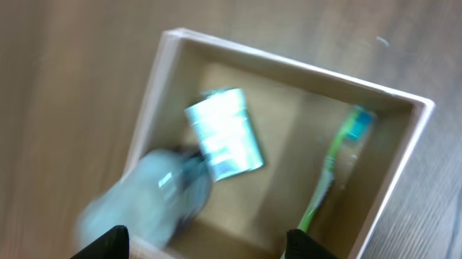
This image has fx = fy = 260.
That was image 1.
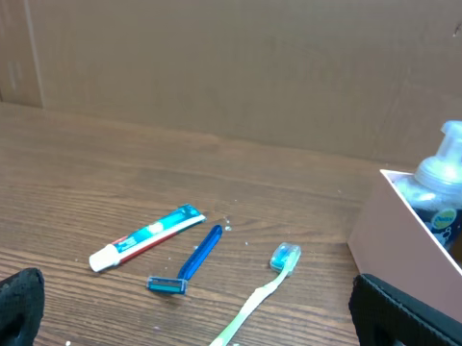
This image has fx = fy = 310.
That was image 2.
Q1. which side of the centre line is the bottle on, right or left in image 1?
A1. left

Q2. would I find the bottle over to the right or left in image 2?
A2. right

